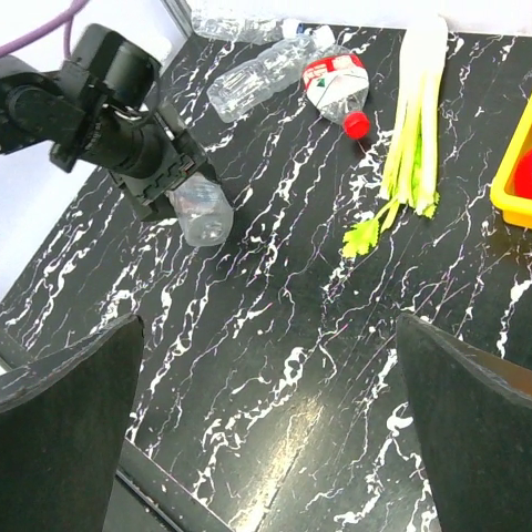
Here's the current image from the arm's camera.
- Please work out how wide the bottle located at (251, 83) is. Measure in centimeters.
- 6cm or so.
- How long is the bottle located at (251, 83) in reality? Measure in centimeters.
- Probably 21cm.
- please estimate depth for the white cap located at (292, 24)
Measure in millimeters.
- 713mm.
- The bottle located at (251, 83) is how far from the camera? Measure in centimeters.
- 67cm from the camera.
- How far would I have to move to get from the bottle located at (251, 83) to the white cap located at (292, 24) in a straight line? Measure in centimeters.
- Approximately 14cm.
